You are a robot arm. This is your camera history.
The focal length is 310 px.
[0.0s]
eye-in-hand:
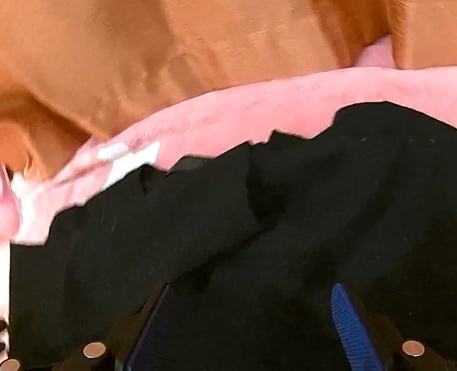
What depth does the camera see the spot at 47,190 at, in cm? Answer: 40.9
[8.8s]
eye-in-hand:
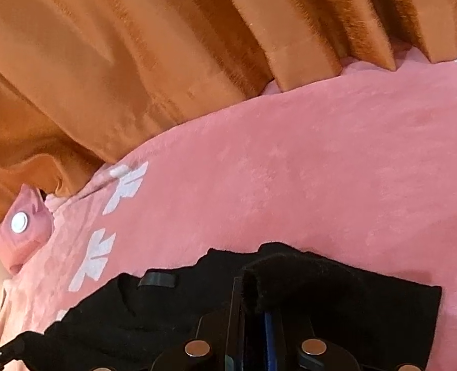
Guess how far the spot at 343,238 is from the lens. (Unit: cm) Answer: 22.8
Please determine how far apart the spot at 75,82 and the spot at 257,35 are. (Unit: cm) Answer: 26.9
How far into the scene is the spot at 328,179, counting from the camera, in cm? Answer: 27.8
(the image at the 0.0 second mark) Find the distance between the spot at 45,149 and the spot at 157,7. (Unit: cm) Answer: 25.5
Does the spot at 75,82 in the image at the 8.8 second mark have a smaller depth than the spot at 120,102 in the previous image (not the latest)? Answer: No
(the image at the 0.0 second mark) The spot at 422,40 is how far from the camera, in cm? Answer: 19.6
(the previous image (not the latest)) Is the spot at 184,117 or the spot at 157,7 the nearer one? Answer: spot at 157,7
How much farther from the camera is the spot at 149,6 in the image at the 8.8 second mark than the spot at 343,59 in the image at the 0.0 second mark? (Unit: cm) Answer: 7.0
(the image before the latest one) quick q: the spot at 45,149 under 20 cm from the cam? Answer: No
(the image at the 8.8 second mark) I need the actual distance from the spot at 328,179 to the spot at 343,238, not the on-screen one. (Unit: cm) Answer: 6.9
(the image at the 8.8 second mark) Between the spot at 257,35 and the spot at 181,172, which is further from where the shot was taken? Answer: spot at 181,172
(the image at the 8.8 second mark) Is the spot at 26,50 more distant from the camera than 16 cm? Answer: Yes
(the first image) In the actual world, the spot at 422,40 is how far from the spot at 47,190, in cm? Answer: 49.5
